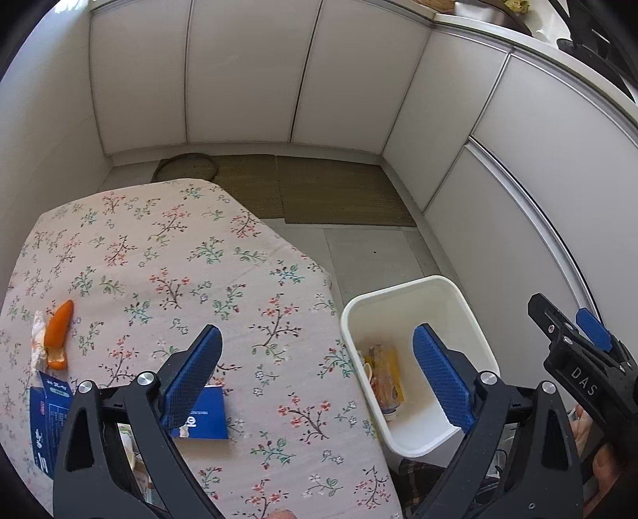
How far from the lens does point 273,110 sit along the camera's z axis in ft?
2.463

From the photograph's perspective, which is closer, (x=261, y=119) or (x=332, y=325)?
(x=332, y=325)

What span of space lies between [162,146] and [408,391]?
114.1 centimetres

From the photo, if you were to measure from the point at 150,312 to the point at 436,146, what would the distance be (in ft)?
2.741

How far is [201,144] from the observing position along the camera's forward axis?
0.806m

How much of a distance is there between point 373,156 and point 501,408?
43.52 inches

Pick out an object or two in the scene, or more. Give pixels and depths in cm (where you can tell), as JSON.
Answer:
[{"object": "orange peel", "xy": [58, 333]}, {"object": "blue carton", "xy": [205, 415], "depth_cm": 18.1}]

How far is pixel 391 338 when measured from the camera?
49.2cm

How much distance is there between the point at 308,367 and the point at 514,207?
21.69 inches

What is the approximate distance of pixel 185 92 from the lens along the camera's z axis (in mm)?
595

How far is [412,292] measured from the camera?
14.09 inches

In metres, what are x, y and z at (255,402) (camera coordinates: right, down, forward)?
(-0.064, 0.143, 0.215)

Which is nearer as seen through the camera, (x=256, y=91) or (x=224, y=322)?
(x=224, y=322)

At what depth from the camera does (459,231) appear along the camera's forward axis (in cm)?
61.5

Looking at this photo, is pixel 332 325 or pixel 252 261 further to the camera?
pixel 252 261

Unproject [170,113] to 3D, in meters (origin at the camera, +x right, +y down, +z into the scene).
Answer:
(-0.525, -0.523, 0.642)

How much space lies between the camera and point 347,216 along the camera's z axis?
0.812 meters

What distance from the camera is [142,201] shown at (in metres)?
0.323
